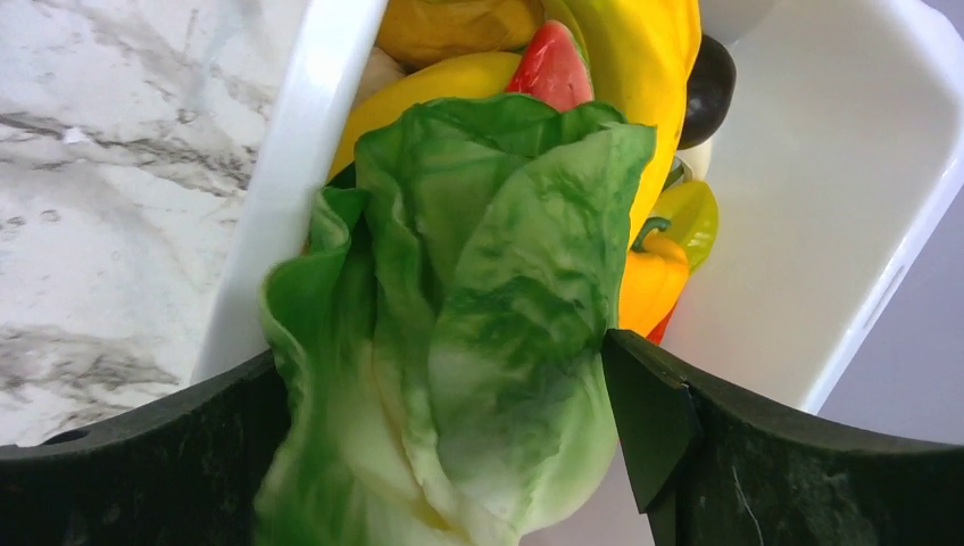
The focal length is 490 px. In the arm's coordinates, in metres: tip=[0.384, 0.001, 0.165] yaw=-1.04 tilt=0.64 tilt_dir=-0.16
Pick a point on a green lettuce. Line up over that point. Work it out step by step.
Green lettuce: at (426, 474)
Going straight down, the gripper lands at: (463, 337)
Offset right in the image ≈ -0.022 m
Offset up in the image ≈ -0.020 m
Image right, in the arm's axes = (cos(yaw), sin(yaw)) = (cos(-1.04), sin(-1.04)) = (0.506, -0.862)
Image up, in the arm's axes = (-sin(yaw), cos(yaw)) = (0.862, 0.506)
Move = offset right × image right + offset up × image up = -0.022 × (0.506, -0.862) + (-0.020) × (0.862, 0.506) = (-0.028, 0.009) m
Goal = tip + move = (0.384, 0.001) + (-0.028, 0.009) = (0.356, 0.010) m
Length of the move = √((-0.028)² + 0.009²) = 0.029 m
Lined up before moving (within 0.02 m)? 0.029 ≥ 0.02, so no
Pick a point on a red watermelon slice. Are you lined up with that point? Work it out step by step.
Red watermelon slice: at (550, 79)
Going straight down, the gripper lands at: (463, 337)
Offset right in the image ≈ 0.055 m
Offset up in the image ≈ 0.071 m
Image right, in the arm's axes = (cos(yaw), sin(yaw)) = (cos(-1.04), sin(-1.04)) = (0.506, -0.862)
Image up, in the arm's axes = (-sin(yaw), cos(yaw)) = (0.862, 0.506)
Move = offset right × image right + offset up × image up = 0.055 × (0.506, -0.862) + 0.071 × (0.862, 0.506) = (0.089, -0.011) m
Goal = tip + move = (0.384, 0.001) + (0.089, -0.011) = (0.473, -0.010) m
Length of the move = √(0.089² + (-0.011)²) = 0.090 m
Lined up (within 0.02 m)? 0.090 ≥ 0.02, so no
